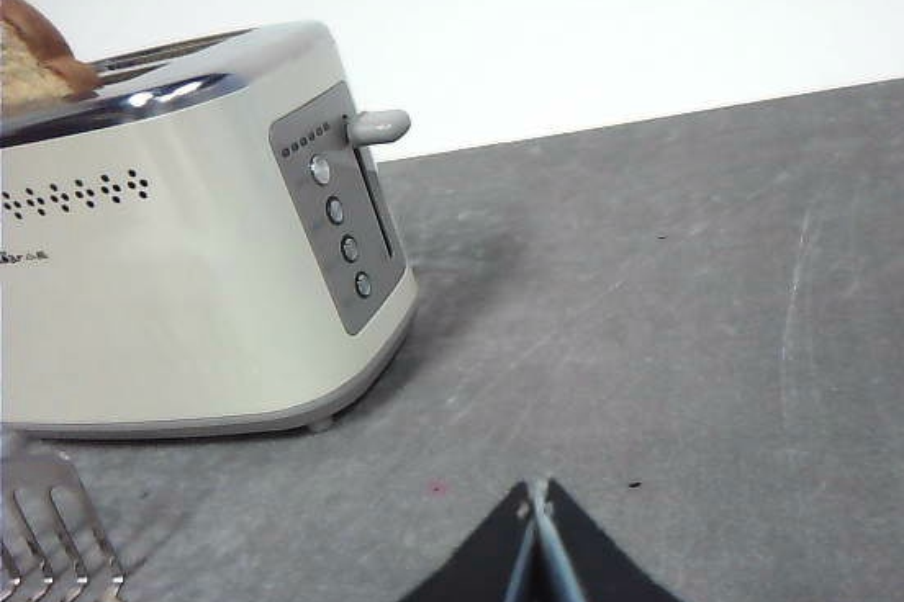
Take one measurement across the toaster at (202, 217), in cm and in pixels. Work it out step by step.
Actual span ≈ 20.3 cm
Opposite edges: (194, 40), (213, 434)
Apparent span = √((213 - 194)² + (434 - 40)²) = 394 px
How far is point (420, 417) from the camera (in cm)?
38.6
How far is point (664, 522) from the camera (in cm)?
28.9
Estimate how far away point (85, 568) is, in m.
0.34
